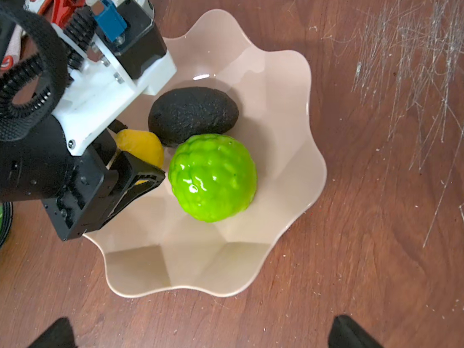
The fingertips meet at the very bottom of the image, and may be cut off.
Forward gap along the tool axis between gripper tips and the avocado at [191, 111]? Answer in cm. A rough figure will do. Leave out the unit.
20

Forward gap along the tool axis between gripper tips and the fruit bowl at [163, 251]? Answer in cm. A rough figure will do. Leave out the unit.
15

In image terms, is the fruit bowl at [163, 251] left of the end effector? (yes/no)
yes

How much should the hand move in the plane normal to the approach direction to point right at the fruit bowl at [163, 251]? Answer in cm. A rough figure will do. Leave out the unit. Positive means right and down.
-3, 10

